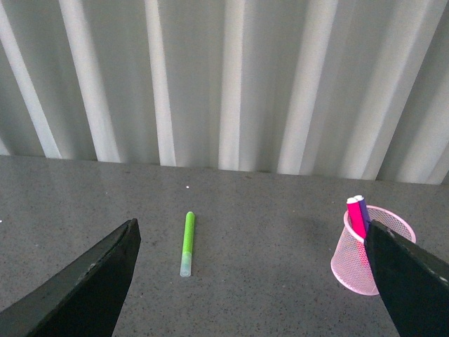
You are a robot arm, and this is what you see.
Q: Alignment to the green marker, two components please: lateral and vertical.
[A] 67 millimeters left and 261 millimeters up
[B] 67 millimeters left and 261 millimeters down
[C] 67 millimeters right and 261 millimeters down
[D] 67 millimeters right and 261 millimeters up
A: B
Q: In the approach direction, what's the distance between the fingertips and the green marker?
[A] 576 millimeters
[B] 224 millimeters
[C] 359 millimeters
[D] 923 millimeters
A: B
